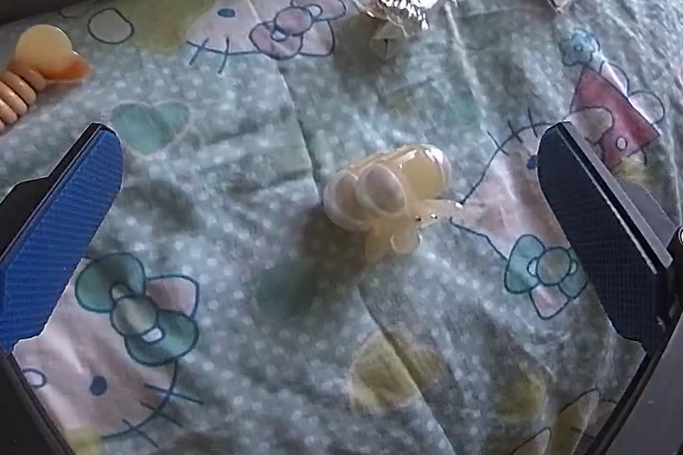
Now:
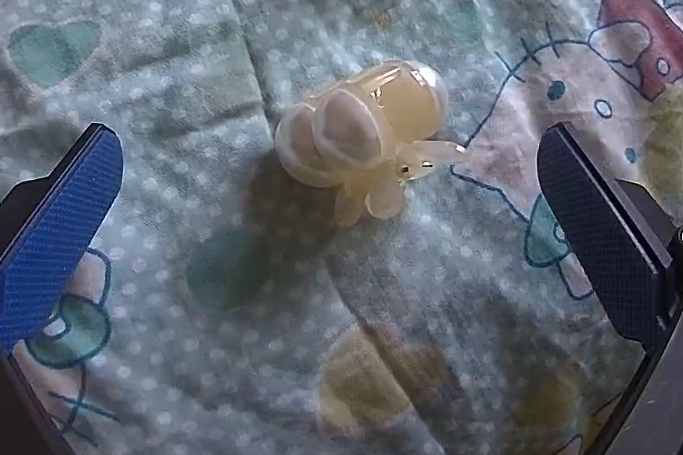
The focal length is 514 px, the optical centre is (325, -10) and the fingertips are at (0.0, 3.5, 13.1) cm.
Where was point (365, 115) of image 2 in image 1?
[394, 181]
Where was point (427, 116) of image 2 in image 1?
[436, 182]
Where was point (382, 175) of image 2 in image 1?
[403, 223]
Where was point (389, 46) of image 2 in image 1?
[406, 127]
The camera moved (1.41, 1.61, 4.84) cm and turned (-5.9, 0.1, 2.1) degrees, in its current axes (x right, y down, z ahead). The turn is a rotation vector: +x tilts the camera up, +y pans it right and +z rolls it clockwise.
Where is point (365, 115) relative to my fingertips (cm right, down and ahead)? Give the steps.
In image 1: (394, 181)
Lens distortion: too large to triangulate
Depth ≈ 10.6 cm
Right of the camera = (x − centre x) × depth / focal length = (365 − 325) × 10.6 / 514 = 0.8 cm
Down from the camera = (y − centre y) × depth / focal length = (115 − (-10)) × 10.6 / 514 = 2.6 cm
From the fingertips = (right, down, depth) − fingertips = (0.8, 2.6, 10.6) − (0.0, 3.5, 13.1) = (0.8, -0.9, -2.5) cm
Would closing now pinch that exact spot? maybe
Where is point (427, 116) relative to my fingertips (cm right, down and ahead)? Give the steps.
In image 1: (436, 182)
Lens distortion: too large to triangulate
Depth ≈ 11.1 cm
Right of the camera = (x − centre x) × depth / focal length = (427 − 325) × 11.1 / 514 = 2.2 cm
Down from the camera = (y − centre y) × depth / focal length = (116 − (-10)) × 11.1 / 514 = 2.7 cm
From the fingertips = (right, down, depth) − fingertips = (2.2, 2.7, 11.1) − (0.0, 3.5, 13.1) = (2.2, -0.8, -2.0) cm
Would closing now pinch that exact spot? maybe
